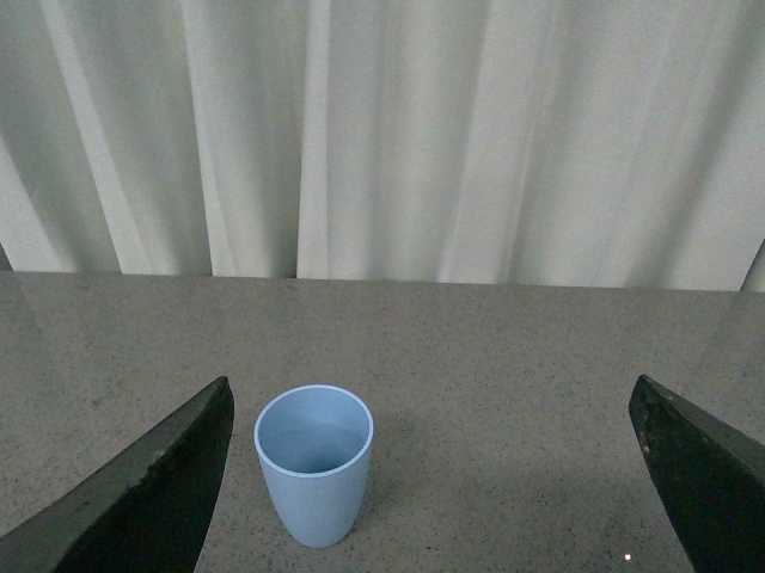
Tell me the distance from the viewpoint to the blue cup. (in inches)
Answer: It's roughly 14.3 inches from the lens.
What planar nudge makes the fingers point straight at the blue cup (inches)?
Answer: Approximately 2.4 inches to the left and 8.0 inches down.
